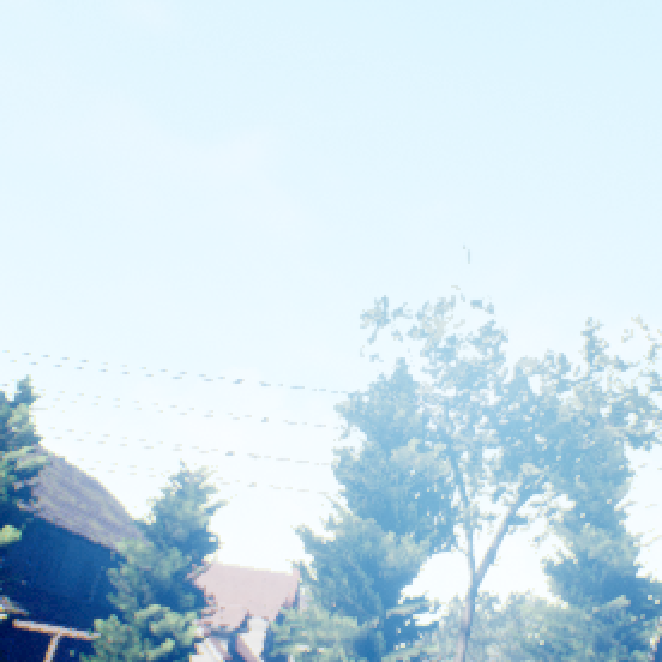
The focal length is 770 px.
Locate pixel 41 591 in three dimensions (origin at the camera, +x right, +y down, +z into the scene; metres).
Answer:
(-11.19, 10.47, 31.31)

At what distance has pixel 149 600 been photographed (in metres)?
19.6

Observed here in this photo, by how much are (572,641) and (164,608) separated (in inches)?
387

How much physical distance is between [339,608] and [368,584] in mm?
1115

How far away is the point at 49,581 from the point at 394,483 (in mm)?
19031

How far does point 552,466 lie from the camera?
32.2 m

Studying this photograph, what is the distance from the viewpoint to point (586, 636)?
16762 millimetres

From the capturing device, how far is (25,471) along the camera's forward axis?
2266cm

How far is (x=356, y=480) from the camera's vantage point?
19718 millimetres

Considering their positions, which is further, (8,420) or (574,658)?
(8,420)

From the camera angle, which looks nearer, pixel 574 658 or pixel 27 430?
pixel 574 658

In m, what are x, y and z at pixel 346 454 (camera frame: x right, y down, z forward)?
(0.50, 3.33, 19.86)

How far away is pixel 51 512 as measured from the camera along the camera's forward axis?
32148 millimetres

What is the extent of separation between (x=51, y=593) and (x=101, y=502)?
31.2 ft

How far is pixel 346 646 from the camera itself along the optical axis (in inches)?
709

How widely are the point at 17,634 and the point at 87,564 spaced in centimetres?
468

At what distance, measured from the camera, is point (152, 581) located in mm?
19664

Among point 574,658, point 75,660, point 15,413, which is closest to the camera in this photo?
point 574,658

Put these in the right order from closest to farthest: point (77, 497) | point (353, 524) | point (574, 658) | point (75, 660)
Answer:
1. point (574, 658)
2. point (353, 524)
3. point (75, 660)
4. point (77, 497)

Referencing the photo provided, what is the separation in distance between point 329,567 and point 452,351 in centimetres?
1516

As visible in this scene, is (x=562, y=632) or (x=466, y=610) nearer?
(x=562, y=632)

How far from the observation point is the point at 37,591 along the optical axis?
30876 mm

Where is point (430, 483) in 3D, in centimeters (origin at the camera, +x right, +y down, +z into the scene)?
(273, 417, 2006)
